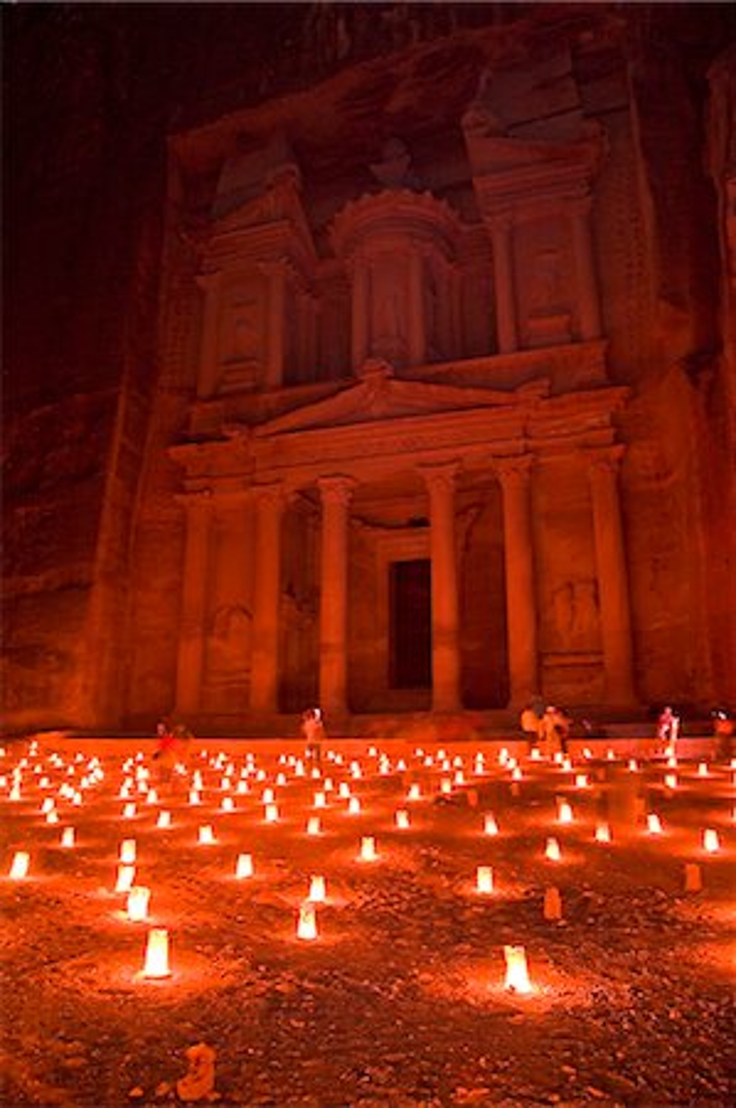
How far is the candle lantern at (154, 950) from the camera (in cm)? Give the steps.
Endpoints: (156, 927), (156, 980)
Physical size ~ 30.1 cm
Size in the image = 980 - 927 = 53 px
Focal length ~ 810 px
Distance = focal length * physical size / size in the image = 810 * 30.1 / 53 = 460.0 cm
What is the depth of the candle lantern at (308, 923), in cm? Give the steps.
Endpoints: (306, 901), (306, 941)
Physical size ~ 26.4 cm
Size in the image = 941 - 901 = 40 px
Distance = focal length * physical size / size in the image = 810 * 26.4 / 40 = 534.6 cm
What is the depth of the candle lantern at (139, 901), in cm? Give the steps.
Endpoints: (139, 886), (136, 922)
Physical size ~ 25.4 cm
Size in the image = sqrt((139 - 136)**2 + (922 - 886)**2) = 36 px
Distance = focal length * physical size / size in the image = 810 * 25.4 / 36 = 571.5 cm
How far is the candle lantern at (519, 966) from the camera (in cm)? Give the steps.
Endpoints: (514, 945), (518, 993)
Physical size ~ 26.2 cm
Size in the image = sqrt((518 - 514)**2 + (993 - 945)**2) = 48 px
Distance = focal length * physical size / size in the image = 810 * 26.2 / 48 = 442.1 cm
